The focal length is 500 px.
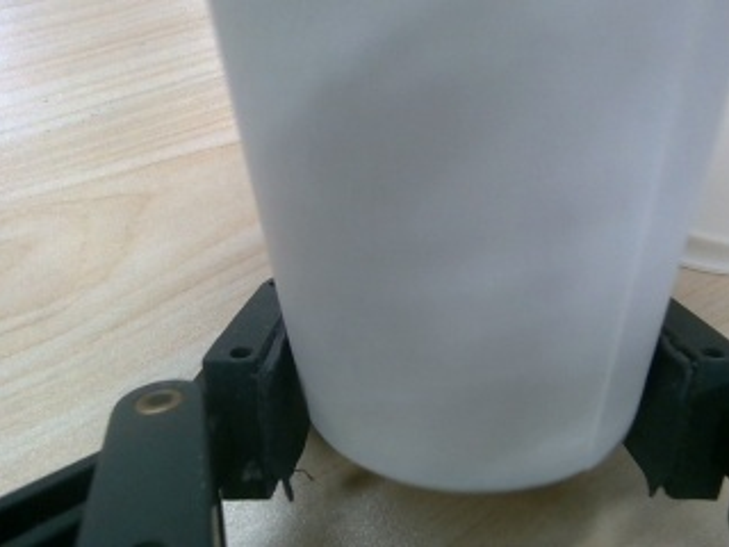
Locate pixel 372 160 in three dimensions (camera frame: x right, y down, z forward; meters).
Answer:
(0.001, -0.011, 0.048)

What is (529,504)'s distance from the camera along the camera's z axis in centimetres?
9.1

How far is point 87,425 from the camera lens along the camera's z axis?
0.108m

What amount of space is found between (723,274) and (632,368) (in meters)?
0.074

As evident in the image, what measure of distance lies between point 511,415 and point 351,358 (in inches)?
0.88

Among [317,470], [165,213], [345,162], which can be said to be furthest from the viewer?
[165,213]

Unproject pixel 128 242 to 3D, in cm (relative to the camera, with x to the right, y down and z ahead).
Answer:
(-6.1, -0.8, 13.4)

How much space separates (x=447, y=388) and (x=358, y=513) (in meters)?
0.045

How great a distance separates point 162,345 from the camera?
117 millimetres

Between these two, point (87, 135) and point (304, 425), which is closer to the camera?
point (304, 425)

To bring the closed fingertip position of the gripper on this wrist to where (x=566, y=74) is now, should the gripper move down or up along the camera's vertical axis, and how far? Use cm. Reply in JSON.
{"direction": "up", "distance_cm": 2.4}

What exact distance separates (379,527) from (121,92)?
154mm

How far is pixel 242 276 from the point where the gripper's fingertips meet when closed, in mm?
51

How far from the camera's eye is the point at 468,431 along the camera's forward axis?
0.066 m

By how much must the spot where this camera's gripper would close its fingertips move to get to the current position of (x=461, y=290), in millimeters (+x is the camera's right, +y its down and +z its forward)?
(-8, -6, -58)

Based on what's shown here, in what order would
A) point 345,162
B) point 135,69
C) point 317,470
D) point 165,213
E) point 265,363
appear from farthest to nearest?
point 135,69, point 165,213, point 317,470, point 265,363, point 345,162

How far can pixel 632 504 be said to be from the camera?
0.089 metres

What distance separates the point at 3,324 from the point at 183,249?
43 mm

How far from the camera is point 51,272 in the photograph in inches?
5.13

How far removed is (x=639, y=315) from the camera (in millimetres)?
59

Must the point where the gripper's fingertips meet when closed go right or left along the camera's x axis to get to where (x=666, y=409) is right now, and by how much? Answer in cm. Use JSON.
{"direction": "right", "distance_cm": 2.4}

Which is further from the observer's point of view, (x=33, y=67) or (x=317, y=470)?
(x=33, y=67)

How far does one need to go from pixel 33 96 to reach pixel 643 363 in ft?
0.628

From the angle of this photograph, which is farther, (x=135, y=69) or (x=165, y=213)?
(x=135, y=69)

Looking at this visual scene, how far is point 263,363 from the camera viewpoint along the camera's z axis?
72mm

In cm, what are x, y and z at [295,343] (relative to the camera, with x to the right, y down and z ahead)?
(-1.0, 1.0, 7.3)

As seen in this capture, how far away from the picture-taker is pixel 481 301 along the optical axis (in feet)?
0.179
